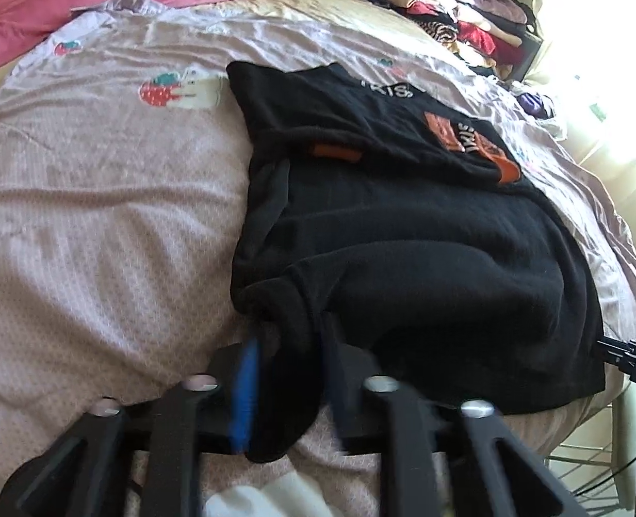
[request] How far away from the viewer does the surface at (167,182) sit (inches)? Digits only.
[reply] 7.8
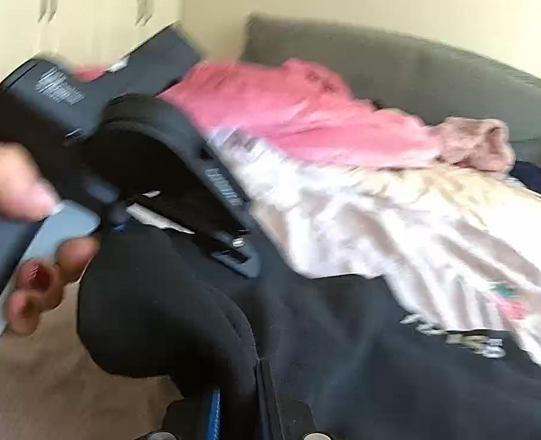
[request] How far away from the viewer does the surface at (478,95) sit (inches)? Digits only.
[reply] 63.2
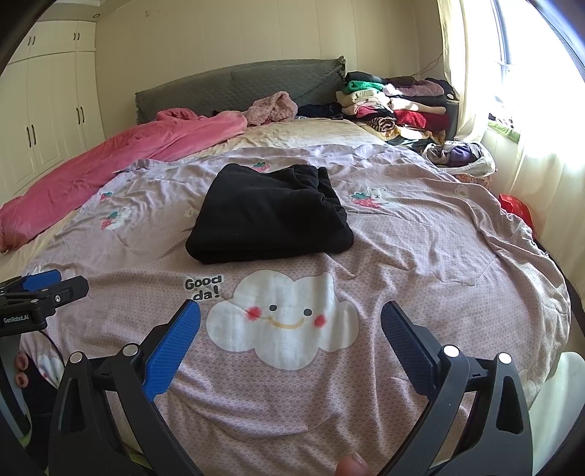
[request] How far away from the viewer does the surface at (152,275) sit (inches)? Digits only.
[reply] 9.4
